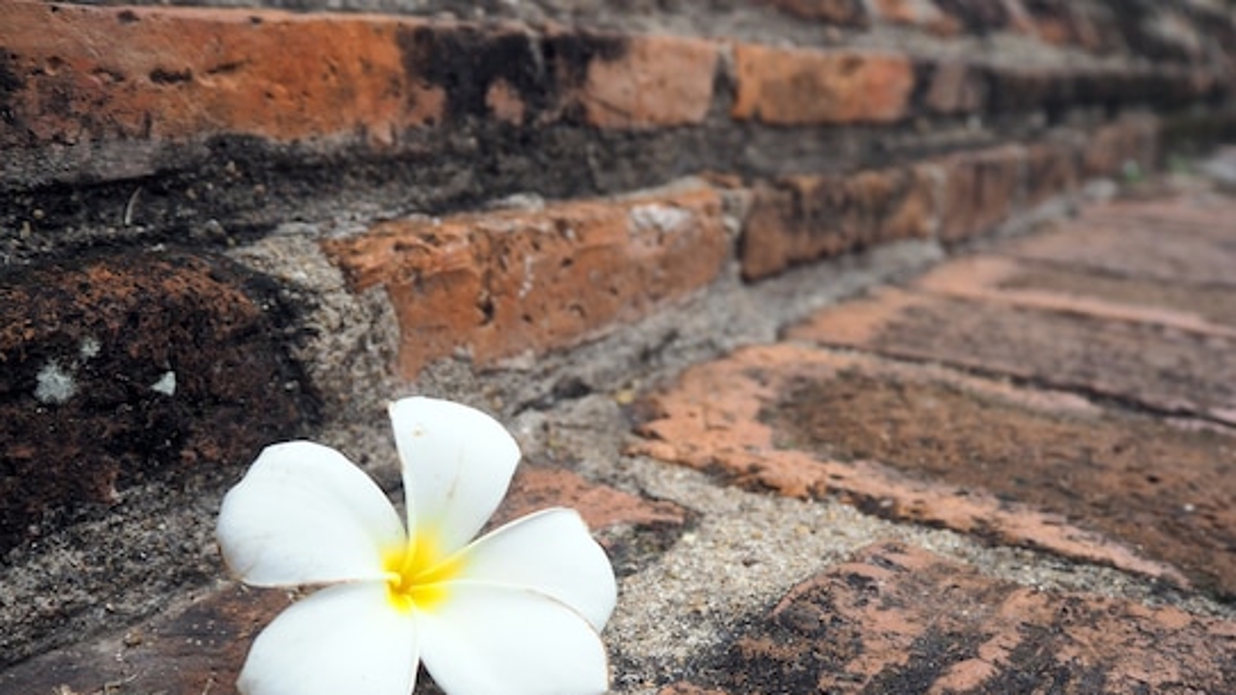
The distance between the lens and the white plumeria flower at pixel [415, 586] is 0.355 m.
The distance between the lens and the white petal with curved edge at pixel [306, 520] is 0.340 m.
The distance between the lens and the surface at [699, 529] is 0.416 m.
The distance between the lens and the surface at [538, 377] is 0.467 m.
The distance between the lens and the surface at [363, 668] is 0.336 m.
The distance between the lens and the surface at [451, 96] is 0.440 m.
